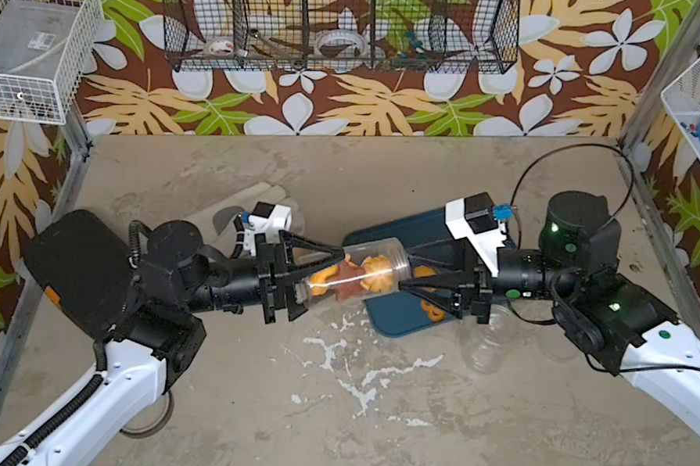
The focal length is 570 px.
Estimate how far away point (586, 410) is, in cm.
87.9
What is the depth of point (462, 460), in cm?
83.8
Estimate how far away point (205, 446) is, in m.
0.847
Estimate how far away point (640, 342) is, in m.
0.529
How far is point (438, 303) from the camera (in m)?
0.647
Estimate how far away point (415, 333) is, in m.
0.952
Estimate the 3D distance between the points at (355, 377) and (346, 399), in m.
0.037
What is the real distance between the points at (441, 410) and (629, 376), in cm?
38.5
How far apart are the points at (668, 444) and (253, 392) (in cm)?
62.4
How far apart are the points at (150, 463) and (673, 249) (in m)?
1.025
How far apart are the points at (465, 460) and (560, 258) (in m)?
0.410
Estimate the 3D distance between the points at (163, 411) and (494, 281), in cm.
53.9
